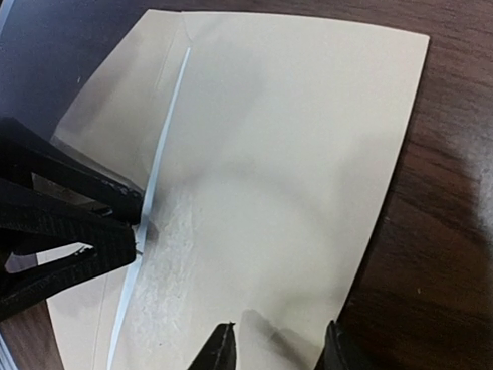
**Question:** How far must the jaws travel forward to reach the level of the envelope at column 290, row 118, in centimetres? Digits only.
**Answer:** 4.4

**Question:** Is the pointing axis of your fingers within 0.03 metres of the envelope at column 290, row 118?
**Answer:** no

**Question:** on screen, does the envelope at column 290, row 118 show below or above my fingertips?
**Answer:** above

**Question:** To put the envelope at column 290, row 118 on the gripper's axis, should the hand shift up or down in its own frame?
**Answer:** up

